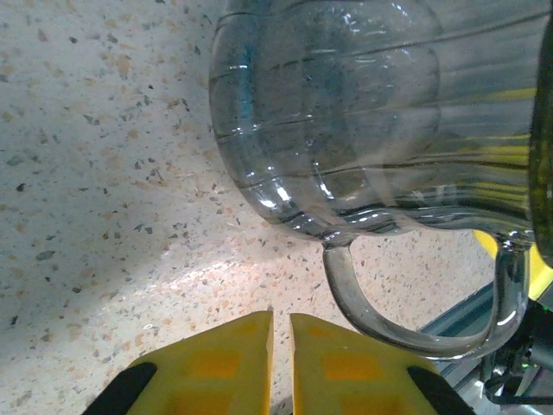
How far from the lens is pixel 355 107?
0.070 m

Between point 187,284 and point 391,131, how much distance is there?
3.56 inches

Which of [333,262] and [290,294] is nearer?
[333,262]

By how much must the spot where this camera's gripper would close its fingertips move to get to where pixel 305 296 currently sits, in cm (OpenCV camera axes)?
(1.3, 0.8, 6.8)

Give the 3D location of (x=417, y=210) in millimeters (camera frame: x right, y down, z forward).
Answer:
(31, 1, 74)

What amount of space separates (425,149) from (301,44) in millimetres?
37

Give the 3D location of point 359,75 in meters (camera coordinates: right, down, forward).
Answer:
(0.017, -0.027, 0.068)

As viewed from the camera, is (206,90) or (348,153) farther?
(206,90)

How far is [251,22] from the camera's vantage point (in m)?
0.087

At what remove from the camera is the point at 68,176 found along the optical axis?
0.095 metres

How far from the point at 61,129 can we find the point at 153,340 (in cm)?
7.5

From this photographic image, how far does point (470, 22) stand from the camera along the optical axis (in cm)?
5.4

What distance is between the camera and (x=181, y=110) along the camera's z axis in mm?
111

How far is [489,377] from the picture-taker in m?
0.337

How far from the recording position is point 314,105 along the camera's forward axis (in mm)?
76

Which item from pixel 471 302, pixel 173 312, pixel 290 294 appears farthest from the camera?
pixel 471 302

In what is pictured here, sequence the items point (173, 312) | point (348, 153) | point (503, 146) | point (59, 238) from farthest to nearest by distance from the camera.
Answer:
point (173, 312) → point (59, 238) → point (348, 153) → point (503, 146)

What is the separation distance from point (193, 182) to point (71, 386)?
2.97 inches

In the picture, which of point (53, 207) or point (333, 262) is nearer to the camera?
point (53, 207)

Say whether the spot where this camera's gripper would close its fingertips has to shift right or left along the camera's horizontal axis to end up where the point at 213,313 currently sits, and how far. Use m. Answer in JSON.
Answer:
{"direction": "left", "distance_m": 0.026}

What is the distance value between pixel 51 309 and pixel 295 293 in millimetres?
96

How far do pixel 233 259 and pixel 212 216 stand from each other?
0.067ft

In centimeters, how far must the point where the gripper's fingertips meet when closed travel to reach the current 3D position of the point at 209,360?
2.7

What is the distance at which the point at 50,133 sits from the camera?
0.298 ft

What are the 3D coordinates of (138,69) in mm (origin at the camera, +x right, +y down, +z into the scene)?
(-42, -42, 101)

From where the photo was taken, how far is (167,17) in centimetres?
10.3

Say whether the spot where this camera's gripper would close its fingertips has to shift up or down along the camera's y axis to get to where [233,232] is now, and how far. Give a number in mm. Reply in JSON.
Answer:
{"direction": "up", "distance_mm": 25}
